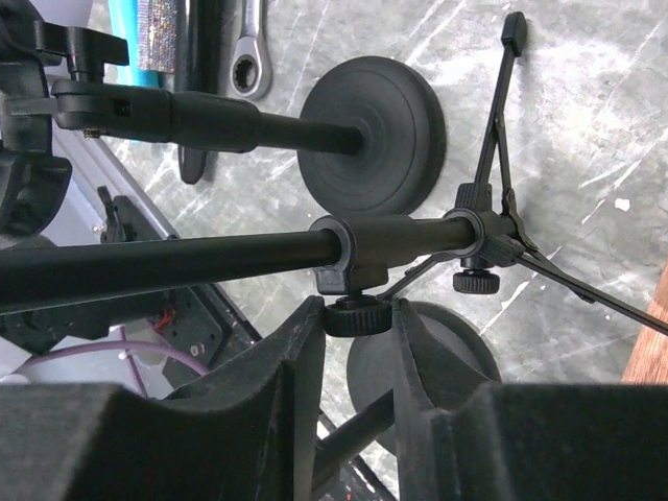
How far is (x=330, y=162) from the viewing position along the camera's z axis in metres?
0.307

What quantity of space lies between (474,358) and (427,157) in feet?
0.412

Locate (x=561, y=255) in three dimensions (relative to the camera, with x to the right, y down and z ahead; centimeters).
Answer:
(12.6, 0.3, 24.1)

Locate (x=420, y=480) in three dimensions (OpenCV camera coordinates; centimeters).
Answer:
(1.1, 3.0, 5.9)

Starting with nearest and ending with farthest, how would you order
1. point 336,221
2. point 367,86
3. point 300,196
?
point 336,221
point 367,86
point 300,196

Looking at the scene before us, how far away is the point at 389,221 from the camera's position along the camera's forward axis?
0.148m

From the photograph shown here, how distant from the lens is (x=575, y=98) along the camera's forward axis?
227 mm

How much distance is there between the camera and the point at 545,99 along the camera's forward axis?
23.6 centimetres

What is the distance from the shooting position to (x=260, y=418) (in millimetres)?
65

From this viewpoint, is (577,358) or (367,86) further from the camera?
(367,86)

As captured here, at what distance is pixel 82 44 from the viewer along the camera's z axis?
6.27 inches

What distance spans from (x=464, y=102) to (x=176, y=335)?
34.1 centimetres

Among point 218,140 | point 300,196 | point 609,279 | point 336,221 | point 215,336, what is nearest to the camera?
point 336,221

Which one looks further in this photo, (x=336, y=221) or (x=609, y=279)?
(x=609, y=279)

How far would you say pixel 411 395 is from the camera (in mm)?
68

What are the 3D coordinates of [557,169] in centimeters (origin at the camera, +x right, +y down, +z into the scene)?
(12.2, -4.4, 23.7)

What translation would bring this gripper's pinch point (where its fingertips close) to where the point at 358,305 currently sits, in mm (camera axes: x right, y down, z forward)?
(-1, -2, -13)

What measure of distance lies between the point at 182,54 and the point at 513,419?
0.396 m

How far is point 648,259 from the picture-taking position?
0.215 metres

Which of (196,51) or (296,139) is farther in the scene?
(196,51)

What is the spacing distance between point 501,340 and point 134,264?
0.231 m

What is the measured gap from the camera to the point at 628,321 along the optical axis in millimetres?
224

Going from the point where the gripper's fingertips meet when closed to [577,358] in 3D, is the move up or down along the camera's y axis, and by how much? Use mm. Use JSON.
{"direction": "down", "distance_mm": 43}

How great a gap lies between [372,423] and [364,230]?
0.494ft

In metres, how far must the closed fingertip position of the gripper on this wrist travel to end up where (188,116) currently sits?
0.104

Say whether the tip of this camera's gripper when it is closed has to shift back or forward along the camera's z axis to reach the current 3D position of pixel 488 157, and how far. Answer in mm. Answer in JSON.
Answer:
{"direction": "forward", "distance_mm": 68}

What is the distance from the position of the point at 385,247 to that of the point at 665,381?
0.176 metres
